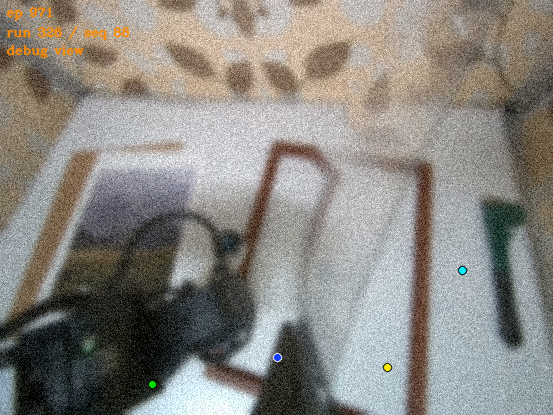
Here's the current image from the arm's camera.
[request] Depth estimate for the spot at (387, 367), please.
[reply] The distance from the camera to the spot at (387, 367) is 14.0 inches.
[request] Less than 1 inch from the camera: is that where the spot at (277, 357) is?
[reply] No.
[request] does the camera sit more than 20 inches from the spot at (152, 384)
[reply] No.
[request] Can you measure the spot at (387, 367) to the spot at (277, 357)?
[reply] Going straight from the spot at (387, 367) to the spot at (277, 357) covers 14.9 inches.
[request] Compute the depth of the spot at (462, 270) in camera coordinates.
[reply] Relative to the camera, the spot at (462, 270) sits at a depth of 14.9 inches.
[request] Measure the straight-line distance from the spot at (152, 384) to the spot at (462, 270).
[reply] A string stretched from the spot at (152, 384) to the spot at (462, 270) would measure 18.0 inches.
